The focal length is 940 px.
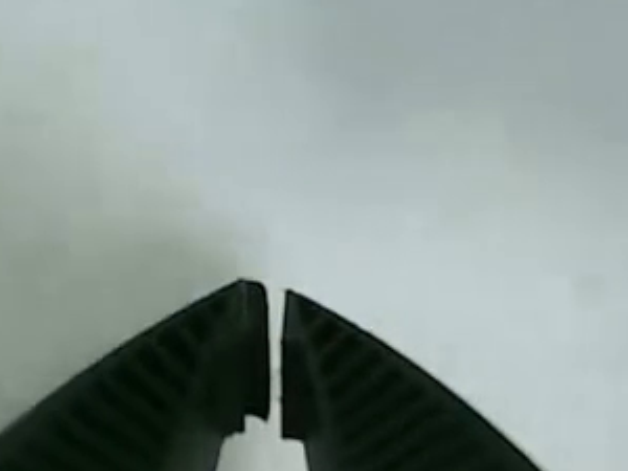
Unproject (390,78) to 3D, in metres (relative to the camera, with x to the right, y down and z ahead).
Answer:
(0.013, -0.026, 0.155)

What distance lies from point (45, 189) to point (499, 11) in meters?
0.08

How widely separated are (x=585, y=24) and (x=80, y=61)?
3.35 inches

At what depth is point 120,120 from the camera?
0.15 metres

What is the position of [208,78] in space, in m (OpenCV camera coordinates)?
(-0.017, -0.025, 0.151)

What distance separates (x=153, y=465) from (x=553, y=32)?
0.10m

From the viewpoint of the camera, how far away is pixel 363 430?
10.2 cm

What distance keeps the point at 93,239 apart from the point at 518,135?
7.2 centimetres

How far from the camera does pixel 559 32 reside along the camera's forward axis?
16.0 cm

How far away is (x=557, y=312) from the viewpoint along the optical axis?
0.523 feet

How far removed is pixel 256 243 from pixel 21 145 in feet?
0.13

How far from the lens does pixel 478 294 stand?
0.16m

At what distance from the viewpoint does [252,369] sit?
0.411 feet

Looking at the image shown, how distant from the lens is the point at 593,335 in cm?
16.0

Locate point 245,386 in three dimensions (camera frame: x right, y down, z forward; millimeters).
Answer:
(-9, 20, 125)

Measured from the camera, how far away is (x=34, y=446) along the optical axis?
9.9 centimetres

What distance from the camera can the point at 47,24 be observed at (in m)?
0.15
